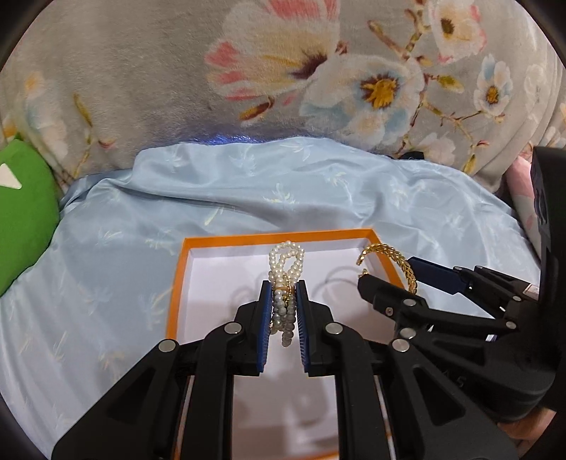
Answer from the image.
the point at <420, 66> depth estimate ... 0.221 metres
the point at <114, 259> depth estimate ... 0.203 metres
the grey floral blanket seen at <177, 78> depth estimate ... 0.217 metres
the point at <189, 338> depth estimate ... 0.160 metres
